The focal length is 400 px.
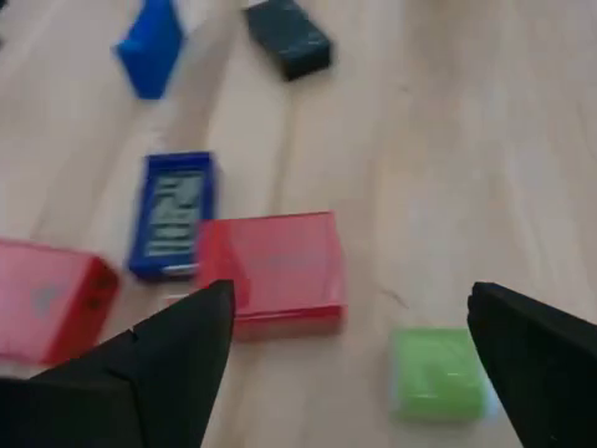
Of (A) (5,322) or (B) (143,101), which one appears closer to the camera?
(A) (5,322)

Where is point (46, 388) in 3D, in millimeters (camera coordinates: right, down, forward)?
(-27, 17, 43)

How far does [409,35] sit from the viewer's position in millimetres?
255

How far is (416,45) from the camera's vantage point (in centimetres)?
25.0

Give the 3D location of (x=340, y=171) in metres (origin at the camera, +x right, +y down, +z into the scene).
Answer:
(0.021, -0.027, 0.205)

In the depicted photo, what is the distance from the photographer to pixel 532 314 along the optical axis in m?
0.079

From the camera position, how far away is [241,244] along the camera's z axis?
158 mm

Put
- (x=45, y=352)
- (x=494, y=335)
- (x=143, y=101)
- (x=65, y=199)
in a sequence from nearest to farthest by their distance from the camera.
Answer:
1. (x=494, y=335)
2. (x=45, y=352)
3. (x=65, y=199)
4. (x=143, y=101)

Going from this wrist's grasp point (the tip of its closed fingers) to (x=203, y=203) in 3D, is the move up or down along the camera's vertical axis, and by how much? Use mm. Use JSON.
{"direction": "up", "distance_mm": 29}

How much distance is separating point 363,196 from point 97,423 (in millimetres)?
161

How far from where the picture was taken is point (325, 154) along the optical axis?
211 mm

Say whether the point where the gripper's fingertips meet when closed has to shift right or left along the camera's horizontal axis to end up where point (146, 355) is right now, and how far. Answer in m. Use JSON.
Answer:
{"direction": "left", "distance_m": 0.038}

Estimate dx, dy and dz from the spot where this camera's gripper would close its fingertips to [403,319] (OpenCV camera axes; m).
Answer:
(0.030, 0.020, 0.056)

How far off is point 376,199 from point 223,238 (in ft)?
0.256

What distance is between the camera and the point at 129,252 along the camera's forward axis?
0.569 feet

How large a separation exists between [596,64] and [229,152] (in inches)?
8.70

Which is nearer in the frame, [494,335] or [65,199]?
[494,335]

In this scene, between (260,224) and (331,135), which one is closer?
(260,224)

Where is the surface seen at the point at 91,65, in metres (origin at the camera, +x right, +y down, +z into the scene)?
(-0.133, -0.102, 0.261)

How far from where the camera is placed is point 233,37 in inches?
10.45

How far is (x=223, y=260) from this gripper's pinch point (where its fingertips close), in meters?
0.063

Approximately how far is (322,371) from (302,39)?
0.184 metres

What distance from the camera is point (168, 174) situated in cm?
19.5

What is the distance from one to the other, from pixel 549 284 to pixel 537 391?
4.35 inches

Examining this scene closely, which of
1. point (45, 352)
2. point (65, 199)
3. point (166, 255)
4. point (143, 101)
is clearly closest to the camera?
point (45, 352)

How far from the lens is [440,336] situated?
0.461 feet

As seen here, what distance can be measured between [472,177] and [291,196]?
0.296ft
